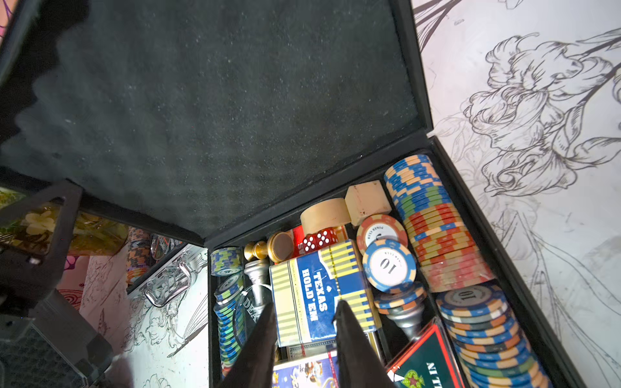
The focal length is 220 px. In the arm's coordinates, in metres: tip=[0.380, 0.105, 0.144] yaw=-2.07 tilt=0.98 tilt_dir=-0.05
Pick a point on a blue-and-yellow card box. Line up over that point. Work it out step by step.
Blue-and-yellow card box: pixel (316, 295)
Going straight down, the gripper lands at: (371, 301)
Gap right in the image ≈ -0.046 m
Gap up in the image ≈ 0.002 m
Image right, in the arm's axes = (cos(yaw), sin(yaw)) = (cos(-2.07), sin(-2.07)) = (-0.479, -0.878)
Image up, in the arm's axes = (-sin(yaw), cos(yaw)) = (0.878, -0.479)
Move = gap right × image right + gap up × image up = -0.046 × (-0.479, -0.878) + 0.002 × (0.878, -0.479) = (0.024, 0.039) m
Target = tip + move = (0.380, 0.105) + (0.024, 0.039) = (0.404, 0.144) m
Length of the move = √(0.024² + 0.039²) = 0.046 m
Lined up to begin with (within 0.02 m)? 0.046 ≥ 0.02, so no
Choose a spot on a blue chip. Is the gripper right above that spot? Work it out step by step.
Blue chip: pixel (388, 265)
Going straight down, the gripper lands at: (371, 301)
Gap right in the image ≈ 0.015 m
Gap up in the image ≈ 0.024 m
Image right, in the arm's axes = (cos(yaw), sin(yaw)) = (cos(-2.07), sin(-2.07)) = (-0.479, -0.878)
Image up, in the arm's axes = (-sin(yaw), cos(yaw)) = (0.878, -0.479)
Move = gap right × image right + gap up × image up = 0.015 × (-0.479, -0.878) + 0.024 × (0.878, -0.479) = (0.014, -0.025) m
Target = tip + move = (0.380, 0.105) + (0.014, -0.025) = (0.394, 0.080) m
Length of the move = √(0.014² + (-0.025)²) = 0.029 m
Lined up (within 0.02 m)? 0.029 ≥ 0.02, so no
